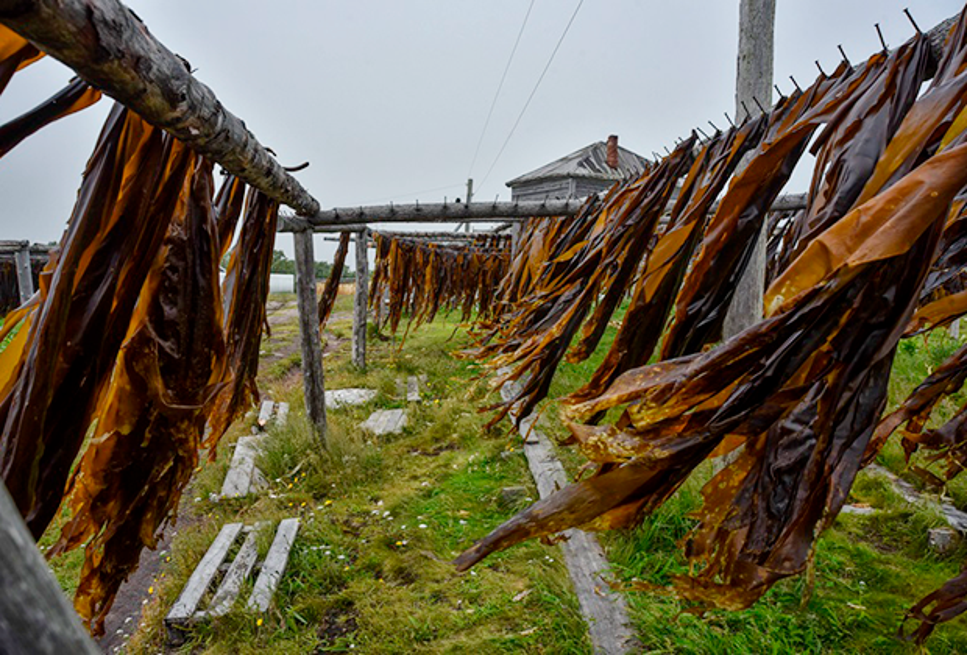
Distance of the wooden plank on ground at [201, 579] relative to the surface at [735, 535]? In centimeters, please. approx 284.0 centimeters
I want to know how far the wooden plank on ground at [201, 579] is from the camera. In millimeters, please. 2963 millimeters.
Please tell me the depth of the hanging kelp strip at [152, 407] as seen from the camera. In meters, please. It's about 1.503 meters away.
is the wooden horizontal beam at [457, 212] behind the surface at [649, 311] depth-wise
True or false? true
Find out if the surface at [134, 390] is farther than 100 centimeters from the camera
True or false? true
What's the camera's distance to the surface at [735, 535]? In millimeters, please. Somewhere near 1130 millimeters.
